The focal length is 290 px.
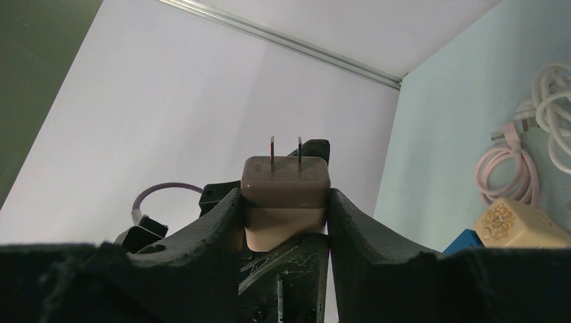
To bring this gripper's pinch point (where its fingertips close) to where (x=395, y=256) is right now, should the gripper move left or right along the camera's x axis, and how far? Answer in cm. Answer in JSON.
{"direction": "right", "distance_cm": 2.6}

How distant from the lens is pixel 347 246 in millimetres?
97

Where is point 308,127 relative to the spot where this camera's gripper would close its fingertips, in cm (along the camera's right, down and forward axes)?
(6.3, -12.6, 76.0)

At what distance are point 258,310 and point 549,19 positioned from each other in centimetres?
61.0

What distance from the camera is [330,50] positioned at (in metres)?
0.922

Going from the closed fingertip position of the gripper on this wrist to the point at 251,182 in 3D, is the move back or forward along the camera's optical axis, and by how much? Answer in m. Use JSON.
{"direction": "back", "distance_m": 0.020}

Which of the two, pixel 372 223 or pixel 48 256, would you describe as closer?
pixel 48 256

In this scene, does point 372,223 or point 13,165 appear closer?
point 372,223

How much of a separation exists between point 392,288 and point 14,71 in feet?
7.618

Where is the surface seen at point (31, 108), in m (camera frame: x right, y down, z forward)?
(-1.453, -0.303, 1.626)

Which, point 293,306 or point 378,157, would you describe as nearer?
point 293,306

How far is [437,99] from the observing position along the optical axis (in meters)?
0.698

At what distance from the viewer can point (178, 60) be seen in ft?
2.868

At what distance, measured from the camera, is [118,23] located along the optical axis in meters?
0.862

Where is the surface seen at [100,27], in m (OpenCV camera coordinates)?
(-0.556, -0.400, 0.851)

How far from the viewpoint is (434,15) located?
67.9 cm

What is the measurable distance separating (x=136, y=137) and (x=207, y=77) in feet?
0.890

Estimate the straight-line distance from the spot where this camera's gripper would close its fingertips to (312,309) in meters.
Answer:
0.069

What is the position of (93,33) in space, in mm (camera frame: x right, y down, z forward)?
(-573, -377, 843)

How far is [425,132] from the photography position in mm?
700

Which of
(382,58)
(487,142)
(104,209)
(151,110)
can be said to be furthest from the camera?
(382,58)

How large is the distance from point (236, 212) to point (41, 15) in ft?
7.700

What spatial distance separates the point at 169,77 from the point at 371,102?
64.2 centimetres

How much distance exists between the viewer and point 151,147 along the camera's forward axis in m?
0.815

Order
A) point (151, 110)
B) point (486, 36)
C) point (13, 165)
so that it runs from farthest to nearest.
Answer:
point (13, 165) > point (151, 110) > point (486, 36)

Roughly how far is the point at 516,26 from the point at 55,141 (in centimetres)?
109.1

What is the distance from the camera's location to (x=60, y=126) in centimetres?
78.3
